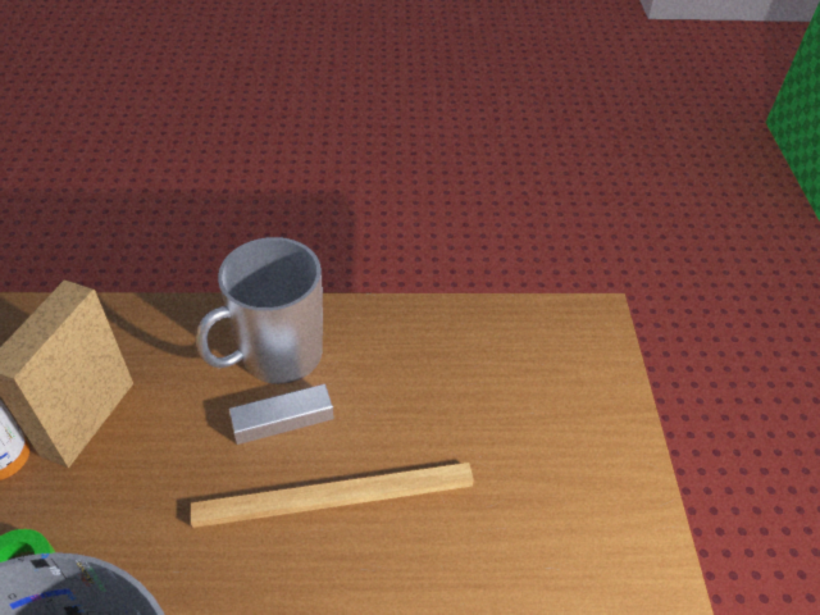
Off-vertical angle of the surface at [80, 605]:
7°
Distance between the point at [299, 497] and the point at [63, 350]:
23.3cm
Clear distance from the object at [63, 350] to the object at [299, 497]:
12.4cm
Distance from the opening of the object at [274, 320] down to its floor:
10.9cm
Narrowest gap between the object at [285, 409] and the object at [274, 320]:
2.5cm
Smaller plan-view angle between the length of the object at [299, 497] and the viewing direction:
78°
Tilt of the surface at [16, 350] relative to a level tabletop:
0°
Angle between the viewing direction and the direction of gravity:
41°
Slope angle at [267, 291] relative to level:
87°
